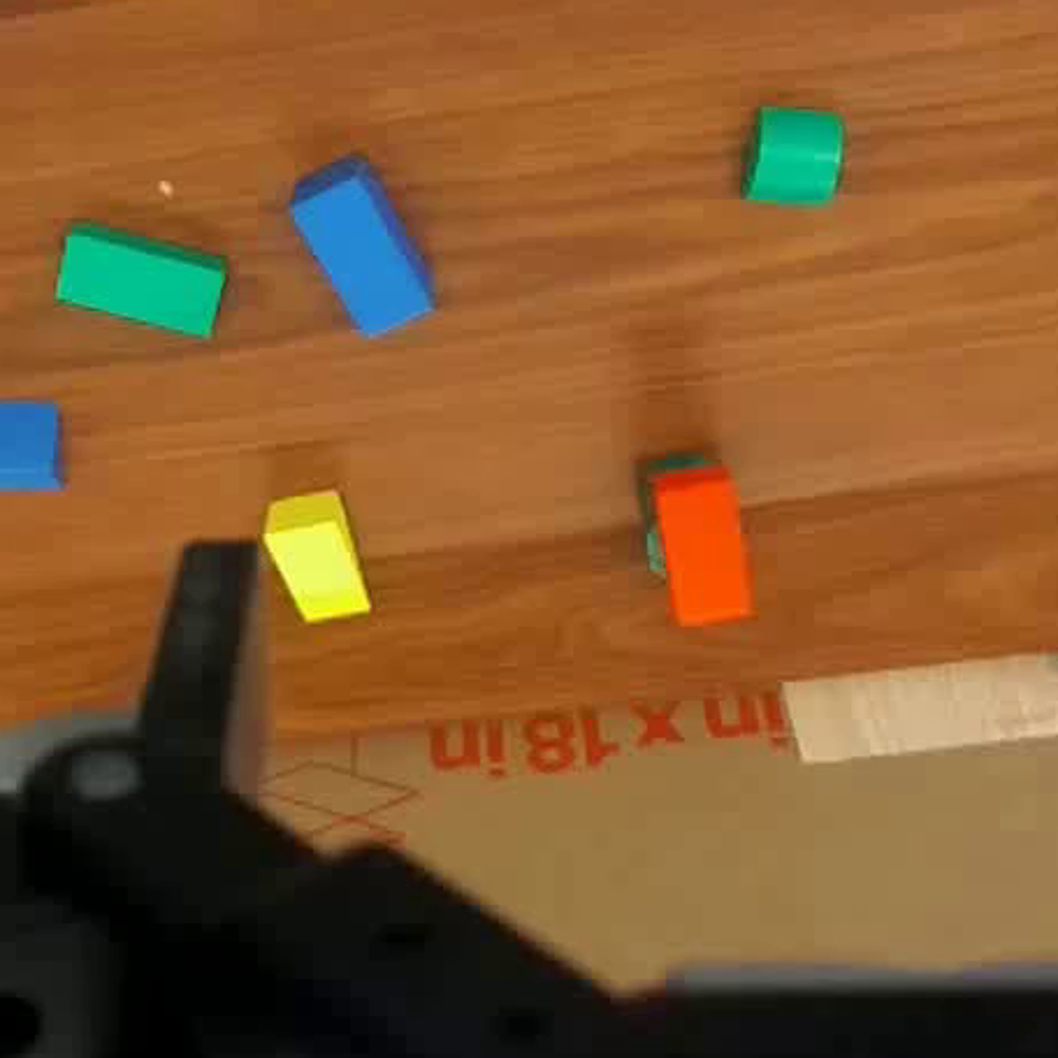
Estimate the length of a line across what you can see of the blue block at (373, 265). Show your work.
Actual span ≈ 6.5 cm
Opposite edges: (319, 169), (405, 323)
Apparent span = √((405 - 319)² + (323 - 169)²) = 176 px
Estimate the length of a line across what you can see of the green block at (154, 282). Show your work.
Actual span ≈ 6.2 cm
Opposite edges: (61, 258), (218, 299)
Apparent span = √((218 - 61)² + (299 - 258)²) = 162 px
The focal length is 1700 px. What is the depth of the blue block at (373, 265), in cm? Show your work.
Depth = focal length × actual span / apparent span = 1700 × 6.5 / 176 = 62.8 cm
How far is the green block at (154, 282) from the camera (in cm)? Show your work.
Depth = focal length × actual span / apparent span = 1700 × 6.2 / 162 = 65.1 cm
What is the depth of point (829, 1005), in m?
0.095
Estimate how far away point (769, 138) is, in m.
0.601
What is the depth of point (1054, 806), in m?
0.782
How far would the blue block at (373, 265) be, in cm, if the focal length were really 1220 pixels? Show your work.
Depth = focal length × actual span / apparent span = 1220 × 6.5 / 176 = 45.1 cm
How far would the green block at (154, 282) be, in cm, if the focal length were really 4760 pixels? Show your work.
Depth = focal length × actual span / apparent span = 4760 × 6.2 / 162 = 182.2 cm
